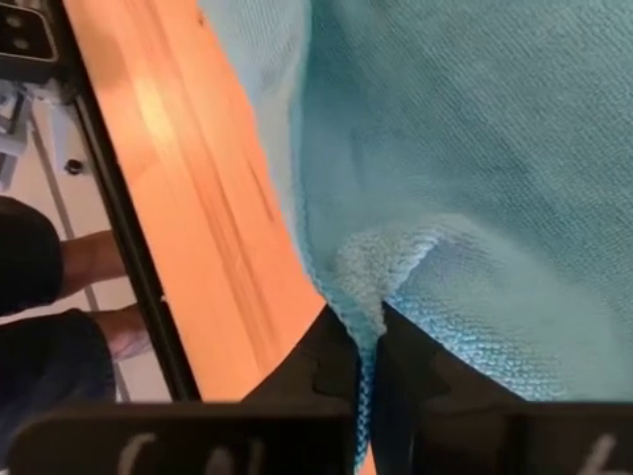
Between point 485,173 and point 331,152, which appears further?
point 331,152

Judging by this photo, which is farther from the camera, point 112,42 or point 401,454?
point 112,42

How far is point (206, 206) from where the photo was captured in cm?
27.4

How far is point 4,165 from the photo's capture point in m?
1.379

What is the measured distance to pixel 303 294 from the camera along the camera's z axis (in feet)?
0.784

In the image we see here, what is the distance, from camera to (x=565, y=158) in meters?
0.156

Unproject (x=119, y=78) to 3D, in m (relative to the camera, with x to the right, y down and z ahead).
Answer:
(-0.142, -0.114, 0.305)

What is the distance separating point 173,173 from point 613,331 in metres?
0.258

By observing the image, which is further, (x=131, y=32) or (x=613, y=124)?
(x=131, y=32)

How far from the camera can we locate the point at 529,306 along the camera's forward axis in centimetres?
15.7

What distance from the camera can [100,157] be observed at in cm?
32.7

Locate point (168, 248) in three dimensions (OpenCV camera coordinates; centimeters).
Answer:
(-10.5, 0.8, 30.2)

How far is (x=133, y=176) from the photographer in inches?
12.29

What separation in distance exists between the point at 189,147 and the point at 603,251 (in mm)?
232

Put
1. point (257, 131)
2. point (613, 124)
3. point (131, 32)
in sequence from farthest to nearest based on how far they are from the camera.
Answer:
point (131, 32), point (257, 131), point (613, 124)

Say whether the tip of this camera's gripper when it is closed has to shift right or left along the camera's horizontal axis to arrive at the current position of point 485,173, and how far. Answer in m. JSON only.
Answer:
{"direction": "right", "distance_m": 0.057}

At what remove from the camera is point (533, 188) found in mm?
163

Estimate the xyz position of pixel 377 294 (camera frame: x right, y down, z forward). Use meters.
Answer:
(0.014, 0.013, 0.098)

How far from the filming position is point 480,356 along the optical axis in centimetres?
15.0

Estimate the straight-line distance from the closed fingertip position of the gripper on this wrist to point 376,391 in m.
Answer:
0.028

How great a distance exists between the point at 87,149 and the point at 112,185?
39 millimetres

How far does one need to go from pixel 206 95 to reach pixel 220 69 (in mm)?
19

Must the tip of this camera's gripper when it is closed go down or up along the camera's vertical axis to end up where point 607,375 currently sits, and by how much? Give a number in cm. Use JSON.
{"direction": "down", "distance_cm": 3.1}

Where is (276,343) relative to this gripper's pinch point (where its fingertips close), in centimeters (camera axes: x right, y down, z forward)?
(-3.6, 4.6, 14.8)

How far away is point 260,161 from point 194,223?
72 millimetres

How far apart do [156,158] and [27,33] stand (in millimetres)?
139

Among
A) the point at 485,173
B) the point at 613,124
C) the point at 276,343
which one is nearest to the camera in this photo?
the point at 613,124
